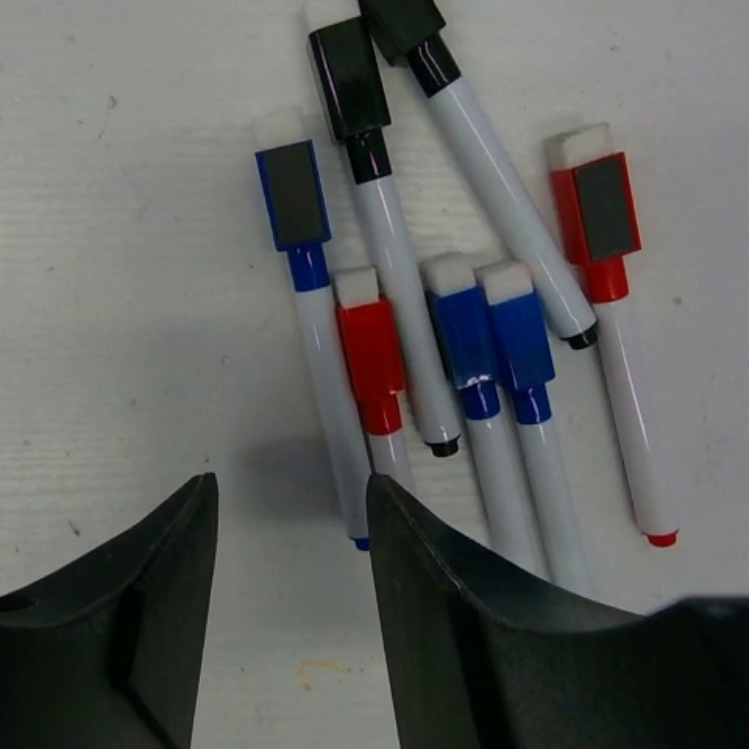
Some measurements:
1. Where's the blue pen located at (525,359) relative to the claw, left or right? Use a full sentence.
The lateral correction needed for the blue pen located at (525,359) is to the right.
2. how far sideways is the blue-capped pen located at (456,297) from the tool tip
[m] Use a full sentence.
Taken left-right from the claw, the blue-capped pen located at (456,297) is located 0.039 metres to the right.
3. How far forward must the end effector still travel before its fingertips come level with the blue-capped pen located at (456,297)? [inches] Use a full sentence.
Only counting the approach direction, the blue-capped pen located at (456,297) is forward of the fingertip plane by 1.0 inches.
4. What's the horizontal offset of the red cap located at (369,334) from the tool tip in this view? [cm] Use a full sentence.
The side offset from the fingertips to the red cap located at (369,334) works out to 1.8 centimetres to the right.
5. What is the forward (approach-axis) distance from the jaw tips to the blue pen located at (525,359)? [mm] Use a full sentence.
In the pointing direction, the distance still to close between the jaws and the blue pen located at (525,359) is 17 millimetres.
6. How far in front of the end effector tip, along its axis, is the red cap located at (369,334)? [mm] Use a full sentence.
Along the tool axis, the red cap located at (369,334) sits beyond the tool tip by 20 millimetres.
